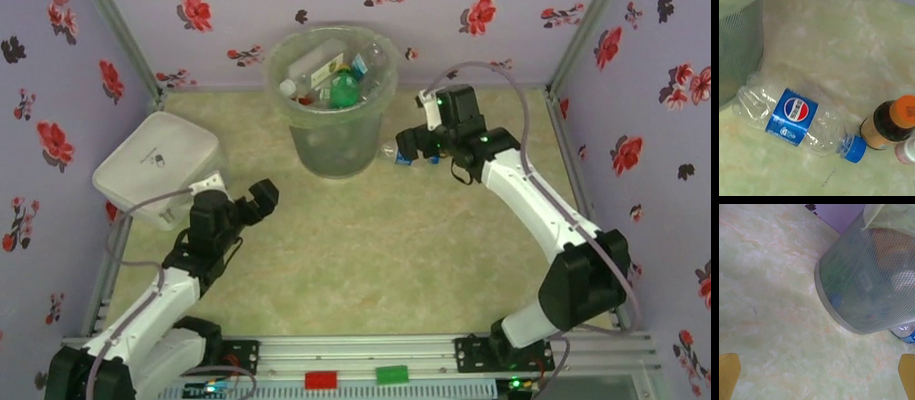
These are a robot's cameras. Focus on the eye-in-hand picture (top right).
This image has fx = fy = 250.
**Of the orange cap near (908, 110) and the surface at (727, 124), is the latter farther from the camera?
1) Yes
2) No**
1

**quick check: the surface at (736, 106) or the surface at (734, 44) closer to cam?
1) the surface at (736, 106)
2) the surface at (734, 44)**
2

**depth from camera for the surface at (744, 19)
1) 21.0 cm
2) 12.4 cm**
1

